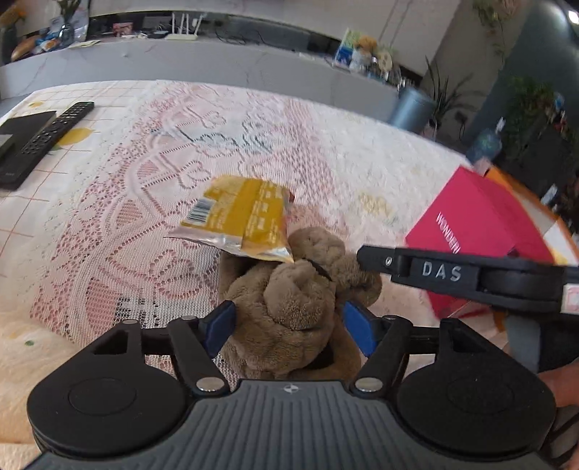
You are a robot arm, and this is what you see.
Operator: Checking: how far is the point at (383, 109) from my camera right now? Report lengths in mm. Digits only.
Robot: 1642
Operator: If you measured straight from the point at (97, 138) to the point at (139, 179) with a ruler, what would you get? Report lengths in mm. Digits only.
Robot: 127
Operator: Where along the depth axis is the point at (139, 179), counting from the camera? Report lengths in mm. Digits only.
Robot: 248
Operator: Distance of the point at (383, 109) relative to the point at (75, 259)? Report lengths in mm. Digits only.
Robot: 1927
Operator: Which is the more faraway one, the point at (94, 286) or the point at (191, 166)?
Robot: point at (191, 166)
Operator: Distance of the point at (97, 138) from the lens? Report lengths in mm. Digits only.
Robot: 274
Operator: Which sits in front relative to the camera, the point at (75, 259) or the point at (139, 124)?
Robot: point at (75, 259)
